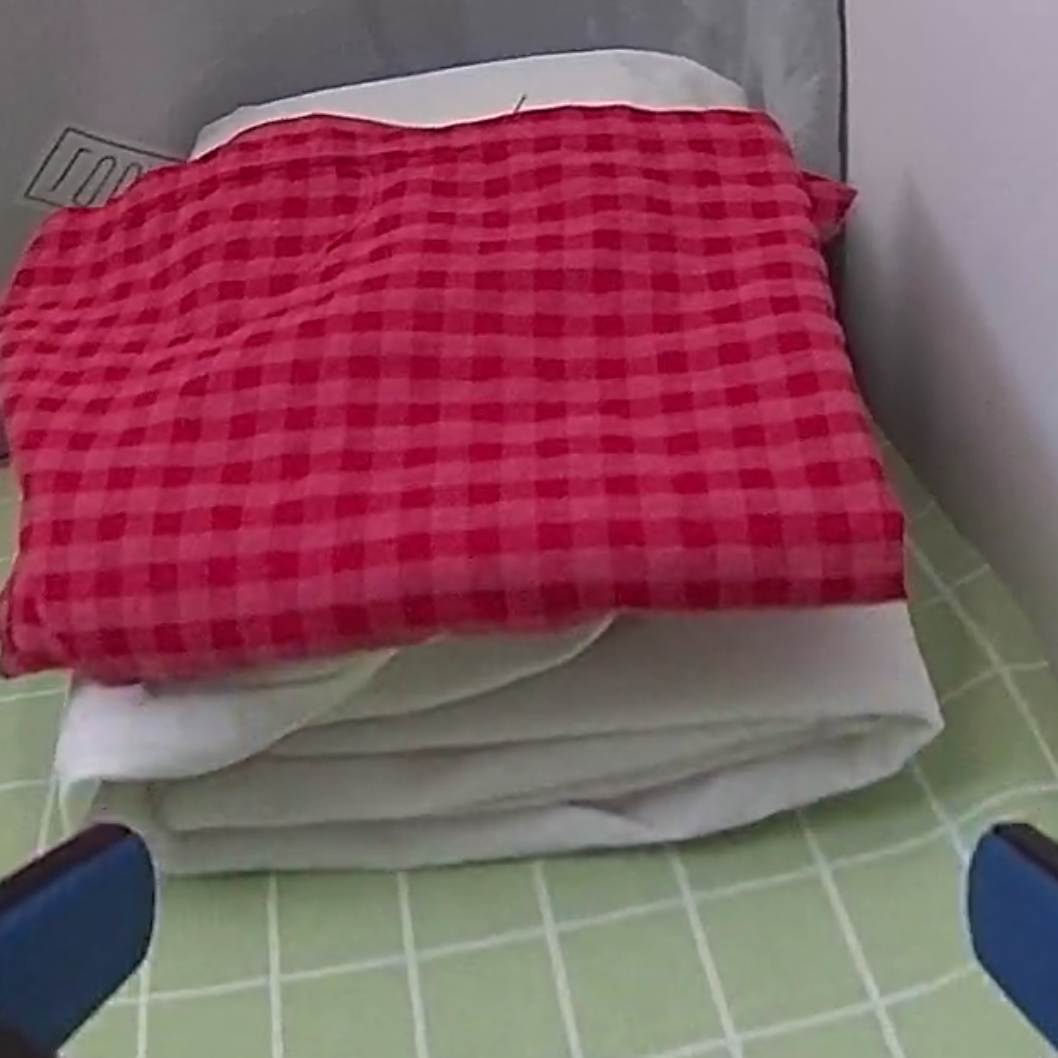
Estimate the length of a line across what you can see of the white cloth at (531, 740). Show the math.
Physical size ~ 22.0 cm
Edges: (63, 791), (933, 698)
Apparent size = sqrt((933 - 63)**2 + (791 - 698)**2) = 875 px
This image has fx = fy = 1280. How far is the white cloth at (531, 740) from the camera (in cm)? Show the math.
Depth = focal length * physical size / apparent size = 1280 * 22.0 / 875 = 32.2 cm
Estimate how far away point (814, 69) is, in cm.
43.4
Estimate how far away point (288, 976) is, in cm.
31.1
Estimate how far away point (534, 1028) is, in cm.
29.3
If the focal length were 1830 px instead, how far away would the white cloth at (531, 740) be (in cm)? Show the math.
Depth = focal length * physical size / apparent size = 1830 * 22.0 / 875 = 46.0 cm
